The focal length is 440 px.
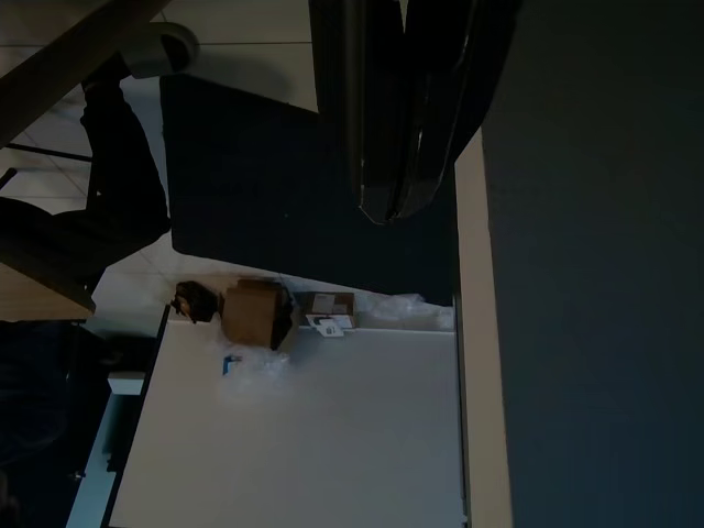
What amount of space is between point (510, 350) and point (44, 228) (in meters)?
0.92

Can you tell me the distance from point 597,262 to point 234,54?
2.838 feet

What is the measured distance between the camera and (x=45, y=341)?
1052mm

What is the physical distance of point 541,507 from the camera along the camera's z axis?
0.27m

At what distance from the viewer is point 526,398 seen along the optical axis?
0.975 ft

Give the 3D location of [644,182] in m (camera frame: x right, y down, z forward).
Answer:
(0.238, -0.073, 0.360)

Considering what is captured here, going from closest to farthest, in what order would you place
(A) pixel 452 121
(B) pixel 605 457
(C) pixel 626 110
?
(A) pixel 452 121, (B) pixel 605 457, (C) pixel 626 110

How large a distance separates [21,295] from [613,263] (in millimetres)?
560

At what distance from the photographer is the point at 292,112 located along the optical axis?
3.473 ft

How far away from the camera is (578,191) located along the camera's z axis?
36.2 cm

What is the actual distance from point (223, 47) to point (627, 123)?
811 millimetres

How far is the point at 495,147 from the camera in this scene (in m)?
0.39

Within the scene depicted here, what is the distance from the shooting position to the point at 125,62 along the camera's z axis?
0.91 metres

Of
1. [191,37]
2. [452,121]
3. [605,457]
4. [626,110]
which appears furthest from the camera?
[191,37]

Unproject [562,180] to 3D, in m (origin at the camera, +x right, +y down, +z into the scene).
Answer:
(0.174, -0.075, 0.367)

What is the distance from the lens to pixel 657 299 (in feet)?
1.05

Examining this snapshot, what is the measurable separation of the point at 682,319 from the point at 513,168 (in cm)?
16.9

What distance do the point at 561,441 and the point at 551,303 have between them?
3.80 inches

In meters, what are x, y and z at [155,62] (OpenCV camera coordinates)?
(-0.418, -0.440, 0.920)

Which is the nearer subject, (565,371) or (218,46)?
(565,371)

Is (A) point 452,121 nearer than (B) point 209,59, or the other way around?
(A) point 452,121

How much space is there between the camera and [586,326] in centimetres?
31.5

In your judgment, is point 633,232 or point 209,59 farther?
point 209,59
